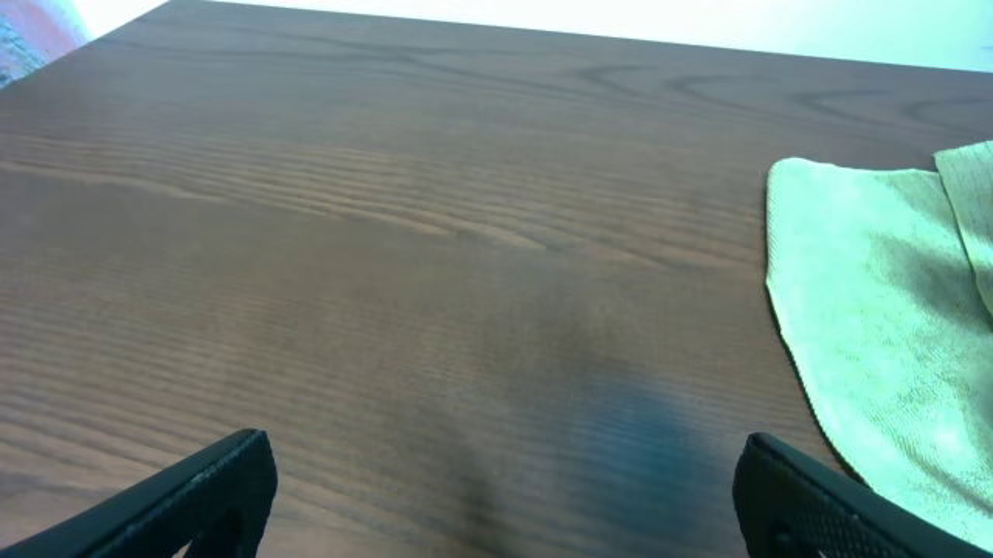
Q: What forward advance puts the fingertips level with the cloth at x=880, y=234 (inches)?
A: 9.4 in
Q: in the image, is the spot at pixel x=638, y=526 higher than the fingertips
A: no
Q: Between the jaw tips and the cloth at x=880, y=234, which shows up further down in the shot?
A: the jaw tips
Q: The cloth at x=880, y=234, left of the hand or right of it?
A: right
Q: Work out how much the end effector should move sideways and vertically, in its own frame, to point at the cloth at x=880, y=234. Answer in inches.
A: right 9.9 in, then down 1.8 in
